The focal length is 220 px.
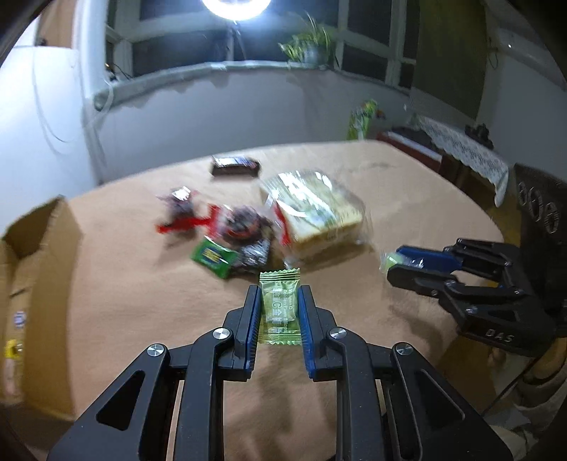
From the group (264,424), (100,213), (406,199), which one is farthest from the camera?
(406,199)

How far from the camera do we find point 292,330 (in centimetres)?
10.6

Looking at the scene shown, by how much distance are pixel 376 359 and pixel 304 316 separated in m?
0.038

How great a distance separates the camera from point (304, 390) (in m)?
0.117

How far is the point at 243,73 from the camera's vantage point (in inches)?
23.21

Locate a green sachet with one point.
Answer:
(279, 305)

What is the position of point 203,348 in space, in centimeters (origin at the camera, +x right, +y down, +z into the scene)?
(-2.7, 4.0, 6.8)

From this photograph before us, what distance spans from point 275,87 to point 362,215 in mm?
711

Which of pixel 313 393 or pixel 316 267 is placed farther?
pixel 316 267

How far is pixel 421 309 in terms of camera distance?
0.528 ft

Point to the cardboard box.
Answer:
[32, 284]

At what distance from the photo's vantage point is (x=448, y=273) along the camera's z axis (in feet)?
0.389

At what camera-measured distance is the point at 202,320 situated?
0.151 m

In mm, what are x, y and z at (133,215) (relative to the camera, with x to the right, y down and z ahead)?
(-189, -28, 239)

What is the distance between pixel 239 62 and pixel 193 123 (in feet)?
0.905

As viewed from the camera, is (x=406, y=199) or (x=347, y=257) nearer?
(x=347, y=257)

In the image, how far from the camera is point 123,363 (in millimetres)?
112

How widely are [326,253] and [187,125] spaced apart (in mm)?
683

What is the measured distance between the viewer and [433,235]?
23.8 centimetres
